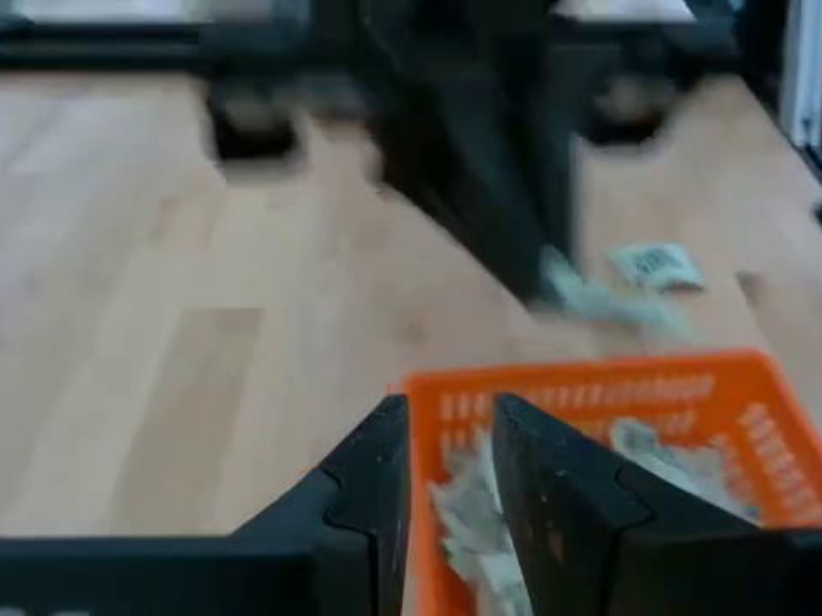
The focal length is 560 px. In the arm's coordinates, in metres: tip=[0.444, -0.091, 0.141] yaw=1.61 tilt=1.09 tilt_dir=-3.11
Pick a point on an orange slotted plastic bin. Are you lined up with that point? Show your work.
Orange slotted plastic bin: at (716, 401)
Going straight down, the gripper lands at: (423, 565)
Gap right in the picture ≈ 0.130 m
Gap up in the picture ≈ 0.073 m
Picture right, in the arm's axes = (cos(yaw), sin(yaw)) = (cos(1.61), sin(1.61)) = (-0.039, 0.999)
Picture up, in the arm's axes = (-sin(yaw), cos(yaw)) = (-0.999, -0.039)
Move = gap right × picture right + gap up × picture up = 0.130 × (-0.039, 0.999) + 0.073 × (-0.999, -0.039) = (-0.078, 0.127) m
Goal = tip + move = (0.444, -0.091) + (-0.078, 0.127) = (0.366, 0.036) m
Length of the move = √((-0.078)² + 0.127²) = 0.149 m
Lined up (within 0.02 m)? 0.149 ≥ 0.02, so no
